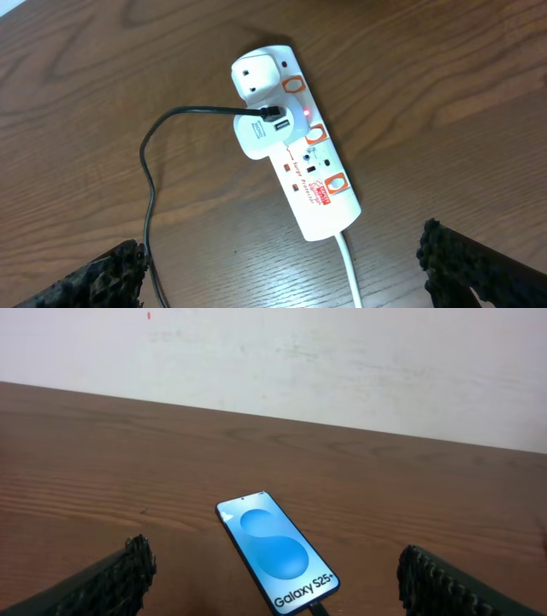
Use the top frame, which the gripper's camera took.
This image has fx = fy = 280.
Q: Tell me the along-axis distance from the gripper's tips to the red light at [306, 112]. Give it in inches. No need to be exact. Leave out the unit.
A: 8
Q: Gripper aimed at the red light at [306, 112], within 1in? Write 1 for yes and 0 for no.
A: 0
